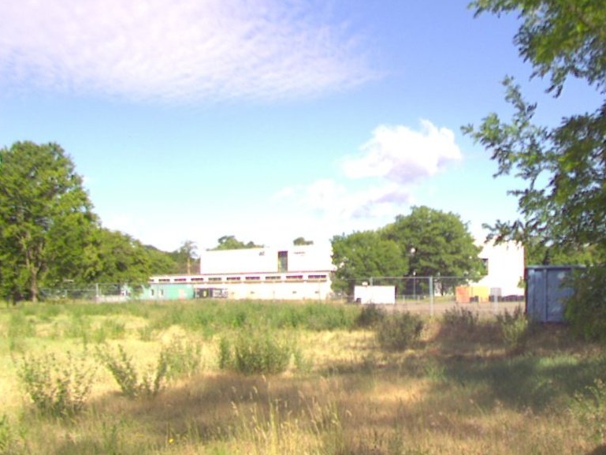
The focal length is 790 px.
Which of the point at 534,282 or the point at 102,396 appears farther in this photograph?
the point at 534,282

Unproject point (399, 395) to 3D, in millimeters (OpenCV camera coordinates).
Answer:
(1251, 2113, 10000)

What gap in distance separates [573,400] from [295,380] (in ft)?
15.9

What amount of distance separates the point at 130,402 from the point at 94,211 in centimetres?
4711

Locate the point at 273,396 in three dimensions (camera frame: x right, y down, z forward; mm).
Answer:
(-367, 2194, 10474)

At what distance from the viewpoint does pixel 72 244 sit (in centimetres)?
5295

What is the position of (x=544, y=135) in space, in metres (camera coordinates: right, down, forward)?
(3.23, -1.19, 10.31)

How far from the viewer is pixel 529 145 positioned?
10304mm

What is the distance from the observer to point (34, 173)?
5674 centimetres

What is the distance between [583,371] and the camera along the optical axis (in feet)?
33.5

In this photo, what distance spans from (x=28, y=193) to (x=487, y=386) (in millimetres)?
47153

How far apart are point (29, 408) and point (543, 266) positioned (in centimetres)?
1318

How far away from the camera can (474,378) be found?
425 inches

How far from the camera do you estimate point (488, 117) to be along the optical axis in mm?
10253

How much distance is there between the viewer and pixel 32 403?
10590 millimetres

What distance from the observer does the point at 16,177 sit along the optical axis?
175ft

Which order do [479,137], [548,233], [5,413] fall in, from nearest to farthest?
1. [548,233]
2. [5,413]
3. [479,137]

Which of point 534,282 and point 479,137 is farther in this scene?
point 534,282

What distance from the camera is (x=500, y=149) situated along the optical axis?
1046 cm

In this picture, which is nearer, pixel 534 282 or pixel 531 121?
pixel 531 121

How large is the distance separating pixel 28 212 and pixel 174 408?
153 feet

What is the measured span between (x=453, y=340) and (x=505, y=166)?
8.24m

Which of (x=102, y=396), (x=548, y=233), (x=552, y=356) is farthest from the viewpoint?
(x=552, y=356)
